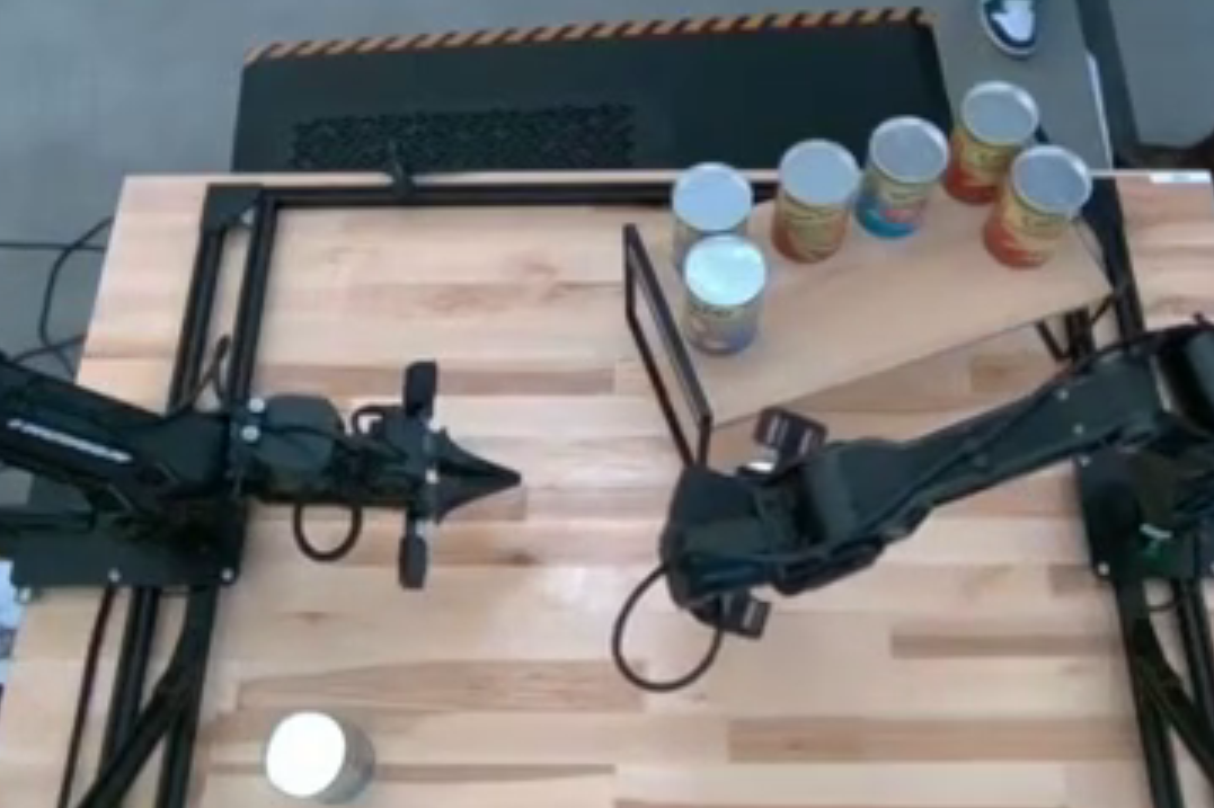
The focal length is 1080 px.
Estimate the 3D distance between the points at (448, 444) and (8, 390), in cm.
31.9
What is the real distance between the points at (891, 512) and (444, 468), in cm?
40.1
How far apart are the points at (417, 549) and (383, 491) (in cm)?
5.3
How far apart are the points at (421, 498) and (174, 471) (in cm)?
18.7
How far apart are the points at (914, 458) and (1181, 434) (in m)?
0.16
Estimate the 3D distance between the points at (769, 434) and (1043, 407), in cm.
24.8
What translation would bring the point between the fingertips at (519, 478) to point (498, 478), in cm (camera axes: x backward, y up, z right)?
1.3, 0.2, -1.6
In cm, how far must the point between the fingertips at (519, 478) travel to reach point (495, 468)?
2.4
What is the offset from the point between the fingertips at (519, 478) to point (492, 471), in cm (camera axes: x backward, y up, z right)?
1.3, 0.7, -2.1
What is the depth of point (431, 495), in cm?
87.9
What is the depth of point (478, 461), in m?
0.91
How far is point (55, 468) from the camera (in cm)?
83.2
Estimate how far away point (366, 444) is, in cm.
87.0
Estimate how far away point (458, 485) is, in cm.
89.2
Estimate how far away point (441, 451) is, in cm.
90.2
